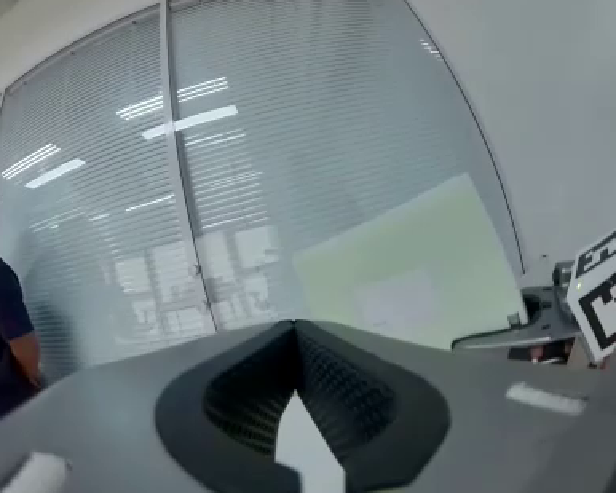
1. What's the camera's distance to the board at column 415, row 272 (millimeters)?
~268 millimeters
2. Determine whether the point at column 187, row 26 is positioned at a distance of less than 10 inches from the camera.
no
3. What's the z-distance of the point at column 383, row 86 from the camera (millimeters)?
~763 millimeters
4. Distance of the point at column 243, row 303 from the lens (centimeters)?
~74.5 centimeters
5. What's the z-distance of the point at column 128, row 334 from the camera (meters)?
~0.722 meters
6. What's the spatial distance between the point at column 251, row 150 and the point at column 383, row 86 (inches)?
~22.0 inches
